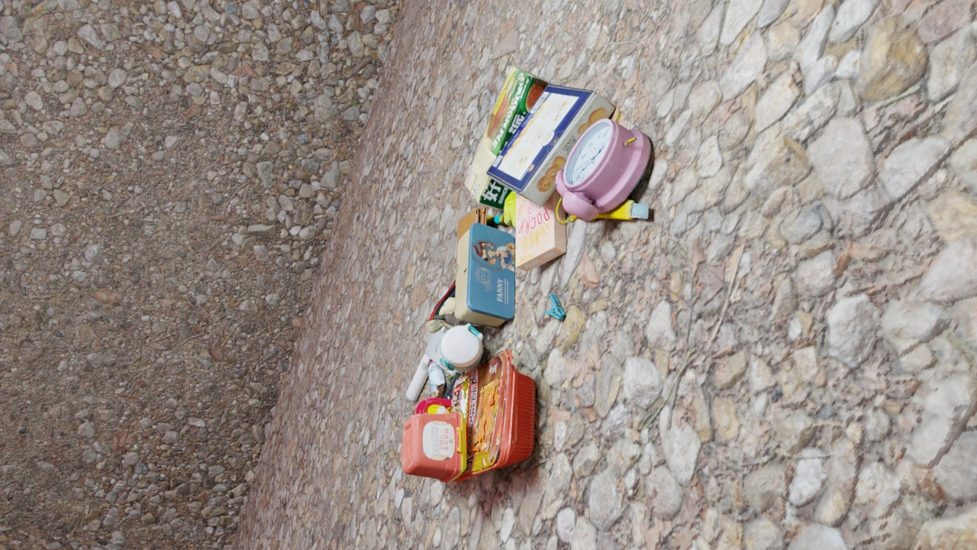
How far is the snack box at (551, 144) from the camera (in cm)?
107.6
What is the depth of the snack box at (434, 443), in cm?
98.8
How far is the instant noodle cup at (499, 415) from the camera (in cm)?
100.6
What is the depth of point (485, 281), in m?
1.135
